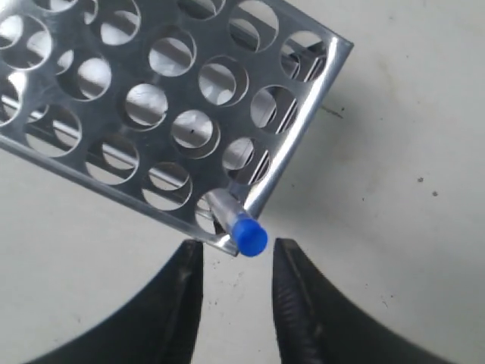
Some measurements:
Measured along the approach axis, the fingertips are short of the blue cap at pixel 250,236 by 0.7 inches.
